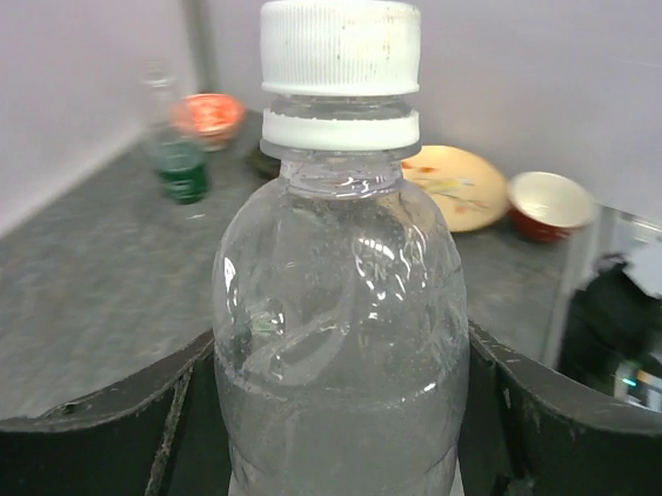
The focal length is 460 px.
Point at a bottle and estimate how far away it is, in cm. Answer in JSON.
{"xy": [173, 148], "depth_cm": 54.3}
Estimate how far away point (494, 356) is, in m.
0.106
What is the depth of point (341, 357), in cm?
8.6
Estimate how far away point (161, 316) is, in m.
0.549
